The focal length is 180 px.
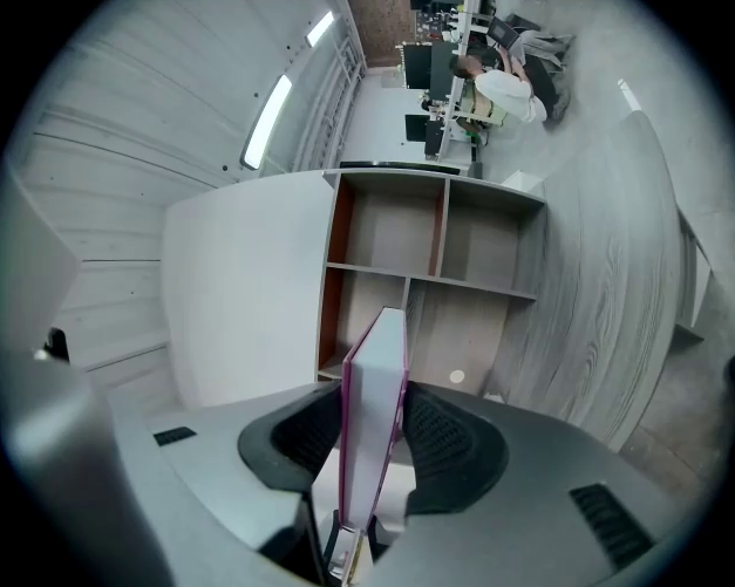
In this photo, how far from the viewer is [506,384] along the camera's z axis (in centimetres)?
39.0

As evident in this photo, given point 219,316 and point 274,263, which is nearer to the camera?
point 274,263

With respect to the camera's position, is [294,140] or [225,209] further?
[294,140]

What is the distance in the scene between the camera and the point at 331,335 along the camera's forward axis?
55.8cm

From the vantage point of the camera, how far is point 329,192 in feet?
1.886

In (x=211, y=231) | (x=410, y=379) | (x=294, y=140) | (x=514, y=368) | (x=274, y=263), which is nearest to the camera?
(x=514, y=368)

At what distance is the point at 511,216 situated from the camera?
0.441 metres

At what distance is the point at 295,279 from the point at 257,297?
0.718 feet

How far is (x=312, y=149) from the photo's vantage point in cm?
250.4

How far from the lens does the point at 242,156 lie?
1144 millimetres

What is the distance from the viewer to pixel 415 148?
3057 millimetres

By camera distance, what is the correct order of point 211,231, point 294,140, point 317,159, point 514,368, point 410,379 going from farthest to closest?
point 317,159
point 294,140
point 211,231
point 410,379
point 514,368

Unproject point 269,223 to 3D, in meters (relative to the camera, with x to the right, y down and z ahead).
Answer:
(-0.398, -0.285, 0.643)

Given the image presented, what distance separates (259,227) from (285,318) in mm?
392

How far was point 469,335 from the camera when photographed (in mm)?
510

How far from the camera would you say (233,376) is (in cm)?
78.7

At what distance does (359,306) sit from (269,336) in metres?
0.429

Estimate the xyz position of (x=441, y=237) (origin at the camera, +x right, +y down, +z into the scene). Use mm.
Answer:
(174, -134, 390)

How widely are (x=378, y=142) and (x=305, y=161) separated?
1841mm

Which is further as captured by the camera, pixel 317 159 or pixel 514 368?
pixel 317 159

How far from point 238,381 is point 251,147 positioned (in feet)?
6.027

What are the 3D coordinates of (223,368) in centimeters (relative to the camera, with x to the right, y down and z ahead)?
(-82.1, 42.2, 80.6)

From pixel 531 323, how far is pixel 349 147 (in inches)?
180.52
